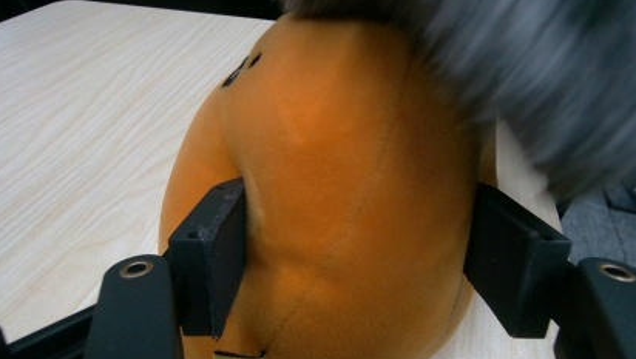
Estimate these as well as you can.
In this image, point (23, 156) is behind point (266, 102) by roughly 16cm.
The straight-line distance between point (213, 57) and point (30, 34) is 24cm.
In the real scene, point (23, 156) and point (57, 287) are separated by 13cm, point to point.
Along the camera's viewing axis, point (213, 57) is 34cm out.
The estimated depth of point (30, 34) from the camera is 39cm.
